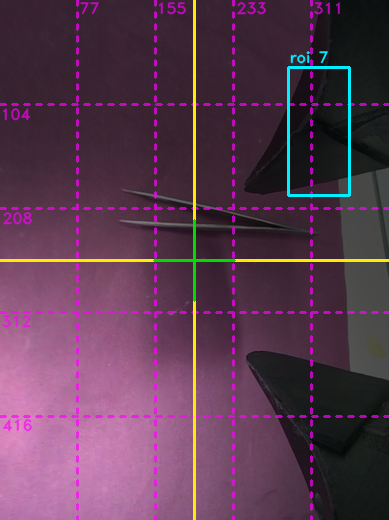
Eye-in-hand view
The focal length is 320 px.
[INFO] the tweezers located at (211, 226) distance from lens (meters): 0.179
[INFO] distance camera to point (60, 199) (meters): 0.145
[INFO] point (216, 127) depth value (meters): 0.192
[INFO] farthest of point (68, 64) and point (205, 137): point (205, 137)
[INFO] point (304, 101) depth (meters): 0.079
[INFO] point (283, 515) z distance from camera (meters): 0.177
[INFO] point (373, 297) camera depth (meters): 0.243
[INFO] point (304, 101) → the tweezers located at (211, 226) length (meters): 0.105
